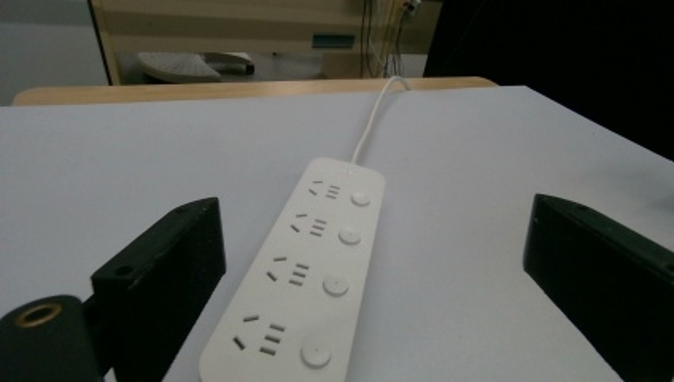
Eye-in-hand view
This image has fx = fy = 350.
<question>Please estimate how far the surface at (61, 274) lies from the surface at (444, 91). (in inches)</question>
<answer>~22.0 inches.</answer>
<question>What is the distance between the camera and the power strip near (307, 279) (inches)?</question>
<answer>~7.9 inches.</answer>
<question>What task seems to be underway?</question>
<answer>Reaching toward a power strip</answer>
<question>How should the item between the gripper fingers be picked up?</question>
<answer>Grip its long sides, without pulling the cord</answer>
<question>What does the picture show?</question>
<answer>A white power strip with four switches lies on a pale tabletop between two black gripper fingers, its cord running off toward the far edge.</answer>
